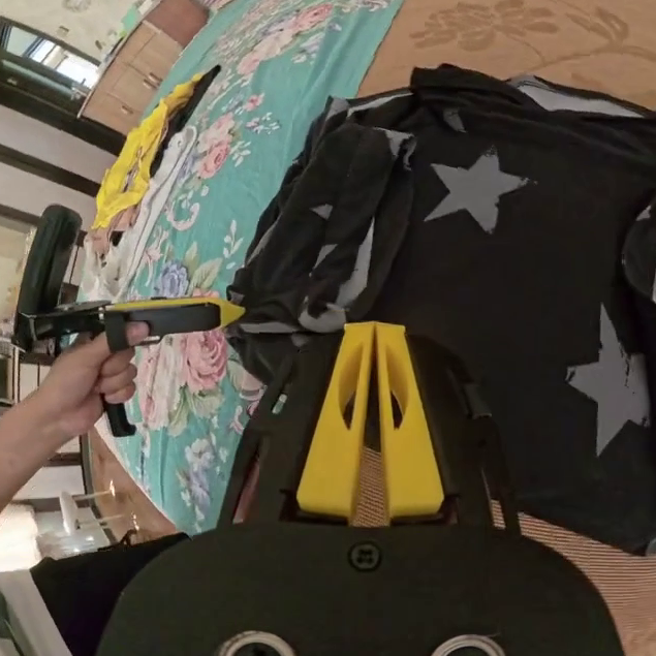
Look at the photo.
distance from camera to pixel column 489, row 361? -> 15.3 cm.
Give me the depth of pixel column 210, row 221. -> 37.1 cm.
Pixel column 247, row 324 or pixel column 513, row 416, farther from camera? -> Pixel column 247, row 324.
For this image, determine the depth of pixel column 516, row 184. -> 15.5 cm.
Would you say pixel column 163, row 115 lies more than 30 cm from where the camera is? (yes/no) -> Yes.
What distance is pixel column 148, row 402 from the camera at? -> 38.9 cm.
